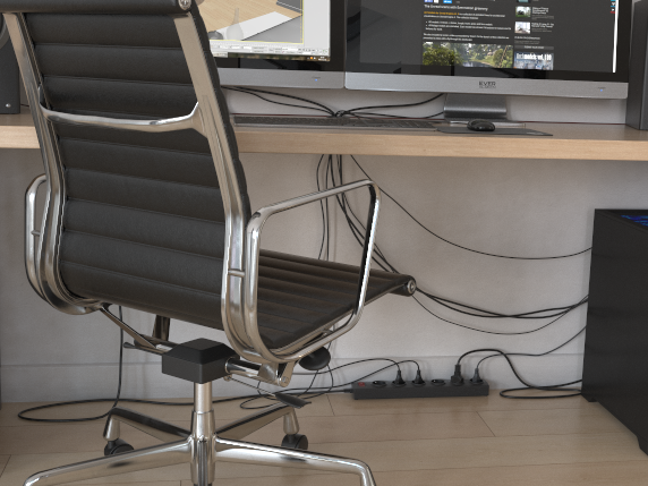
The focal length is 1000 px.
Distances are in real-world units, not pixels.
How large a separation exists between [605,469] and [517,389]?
22.2 inches

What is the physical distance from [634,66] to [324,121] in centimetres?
92

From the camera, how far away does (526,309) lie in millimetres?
2779

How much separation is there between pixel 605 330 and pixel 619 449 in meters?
0.34

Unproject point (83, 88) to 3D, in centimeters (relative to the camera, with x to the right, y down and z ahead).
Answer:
(-41, -26, 176)

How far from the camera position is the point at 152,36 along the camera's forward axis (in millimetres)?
1594

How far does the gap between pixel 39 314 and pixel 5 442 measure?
37 centimetres

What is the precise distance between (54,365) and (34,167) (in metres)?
0.51

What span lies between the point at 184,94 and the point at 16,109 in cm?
82

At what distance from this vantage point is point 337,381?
8.98 ft

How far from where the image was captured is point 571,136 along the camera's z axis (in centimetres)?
218

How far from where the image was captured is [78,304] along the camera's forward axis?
1.98 metres

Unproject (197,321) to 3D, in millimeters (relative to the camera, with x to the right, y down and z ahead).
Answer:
(-215, 134, 1748)

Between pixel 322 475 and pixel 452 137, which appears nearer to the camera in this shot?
pixel 452 137

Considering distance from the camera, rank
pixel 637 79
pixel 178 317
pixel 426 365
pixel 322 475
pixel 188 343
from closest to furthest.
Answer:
1. pixel 178 317
2. pixel 188 343
3. pixel 322 475
4. pixel 637 79
5. pixel 426 365

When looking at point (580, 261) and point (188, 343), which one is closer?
point (188, 343)

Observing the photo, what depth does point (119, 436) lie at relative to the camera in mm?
2230

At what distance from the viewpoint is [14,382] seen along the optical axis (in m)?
2.64

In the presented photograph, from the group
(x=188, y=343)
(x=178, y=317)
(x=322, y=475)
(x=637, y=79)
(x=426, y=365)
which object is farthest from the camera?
(x=426, y=365)

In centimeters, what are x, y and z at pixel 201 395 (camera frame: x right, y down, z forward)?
(-23, 29, 194)

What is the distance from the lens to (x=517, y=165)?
2699 millimetres

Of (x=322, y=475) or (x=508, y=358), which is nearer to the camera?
(x=322, y=475)

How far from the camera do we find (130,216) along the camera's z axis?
1.80 meters
